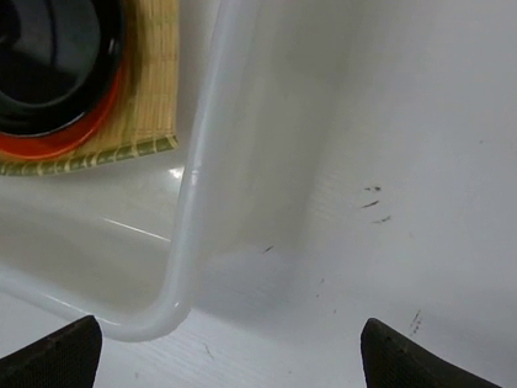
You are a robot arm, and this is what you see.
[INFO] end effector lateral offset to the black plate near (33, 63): 0.161 metres to the left.
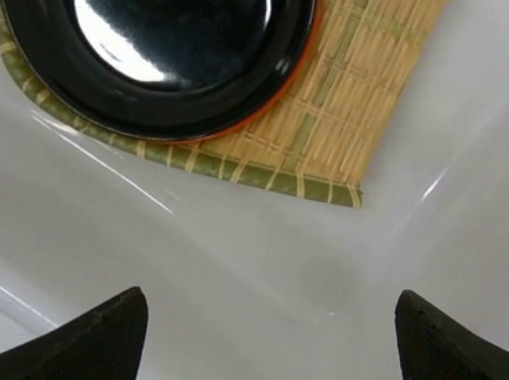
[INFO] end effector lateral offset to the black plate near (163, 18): 0.058 metres to the left.
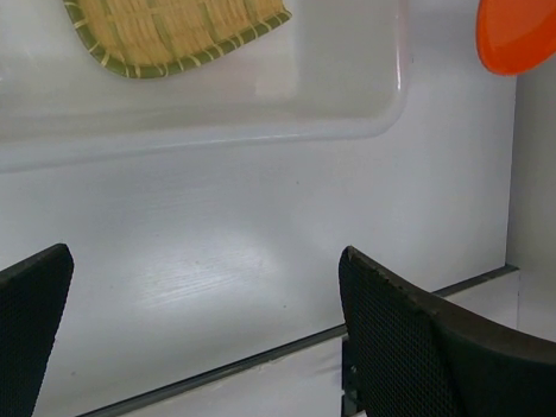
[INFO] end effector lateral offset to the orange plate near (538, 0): 0.231 metres to the right.
